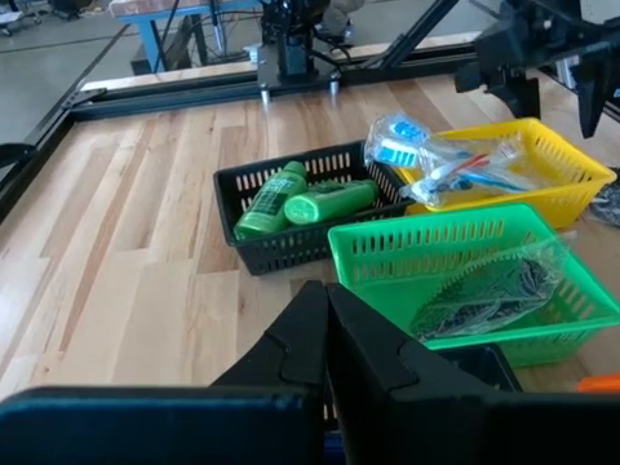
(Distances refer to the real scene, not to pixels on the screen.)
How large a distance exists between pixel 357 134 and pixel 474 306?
33.5 centimetres

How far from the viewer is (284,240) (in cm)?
33.3

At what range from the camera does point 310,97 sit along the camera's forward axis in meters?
0.649

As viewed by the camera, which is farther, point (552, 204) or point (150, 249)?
point (150, 249)

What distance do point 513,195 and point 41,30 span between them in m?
5.704

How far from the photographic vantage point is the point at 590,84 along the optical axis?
1.310 ft

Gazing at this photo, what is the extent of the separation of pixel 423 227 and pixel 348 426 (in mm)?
256

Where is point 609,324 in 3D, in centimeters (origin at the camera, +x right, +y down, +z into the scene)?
(16.6, 5.1, 24.0)

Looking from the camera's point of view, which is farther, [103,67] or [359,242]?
[103,67]

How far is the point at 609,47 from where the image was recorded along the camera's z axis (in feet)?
1.214

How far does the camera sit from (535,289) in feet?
0.837

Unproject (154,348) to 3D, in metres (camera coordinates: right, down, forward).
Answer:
(-0.120, 0.089, 0.313)

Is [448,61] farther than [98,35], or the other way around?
[98,35]

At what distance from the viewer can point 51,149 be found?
57.5cm

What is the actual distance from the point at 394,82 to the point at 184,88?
13.44 inches

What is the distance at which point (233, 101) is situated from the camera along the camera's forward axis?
26.17 inches

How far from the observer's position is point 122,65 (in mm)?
3421
